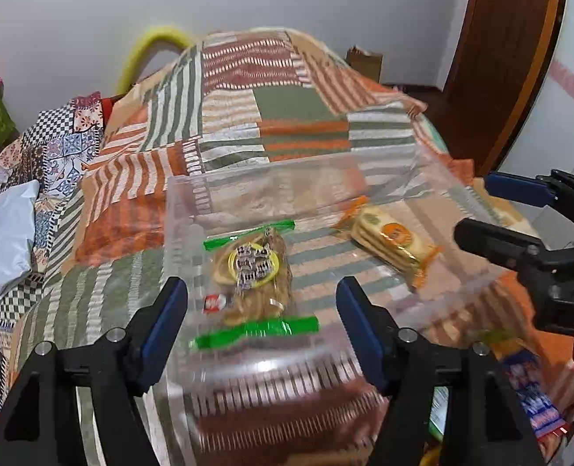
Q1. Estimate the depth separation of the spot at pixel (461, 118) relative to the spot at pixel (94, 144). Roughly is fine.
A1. 1.10 m

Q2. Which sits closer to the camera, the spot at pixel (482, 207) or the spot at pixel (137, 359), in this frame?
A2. the spot at pixel (137, 359)

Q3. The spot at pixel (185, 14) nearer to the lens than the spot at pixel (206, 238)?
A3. no

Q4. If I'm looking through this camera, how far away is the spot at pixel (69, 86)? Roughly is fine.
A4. 0.93 m

